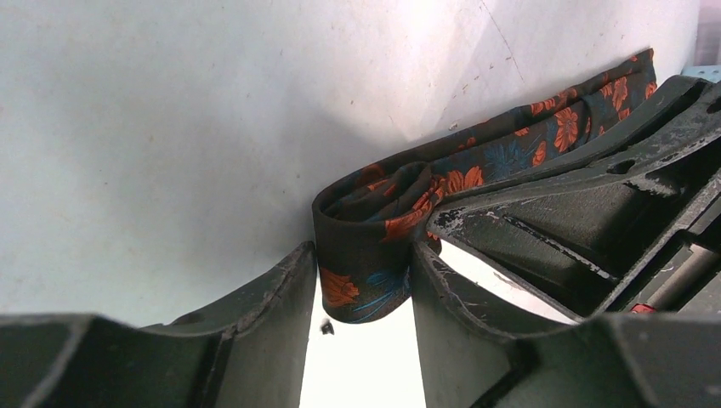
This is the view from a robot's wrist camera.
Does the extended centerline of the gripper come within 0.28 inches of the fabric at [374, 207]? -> no
